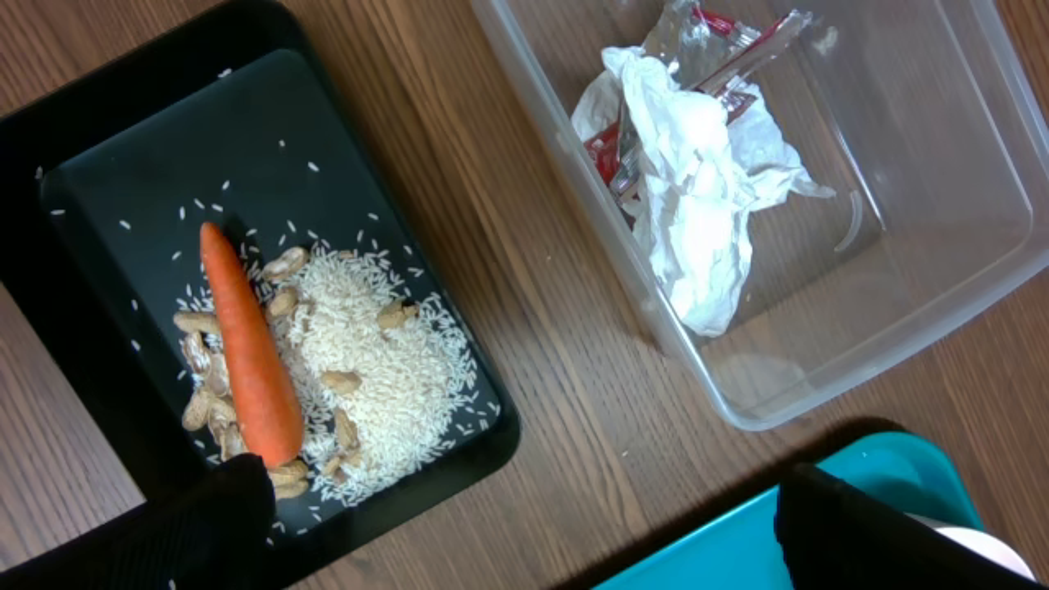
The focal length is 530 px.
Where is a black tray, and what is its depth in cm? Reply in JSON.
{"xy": [128, 146], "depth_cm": 29.1}
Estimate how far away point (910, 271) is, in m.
0.327
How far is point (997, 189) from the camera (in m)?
0.247
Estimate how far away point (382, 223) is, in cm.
30.3
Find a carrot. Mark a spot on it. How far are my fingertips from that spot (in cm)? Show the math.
Where the fingertips would meet: at (522, 485), depth ≈ 9.5 cm
Carrot: at (259, 382), depth ≈ 28.1 cm
Forward = object depth - fingertip depth = 28.1 - 9.5 = 18.6 cm
Right of the fingertips ≈ -14.1 cm
Down from the fingertips ≈ 1.2 cm
Distance = sqrt(forward^2 + right^2 + down^2) = sqrt(18.6^2 + (-14.1)^2 + 1.2^2) = 23.4 cm
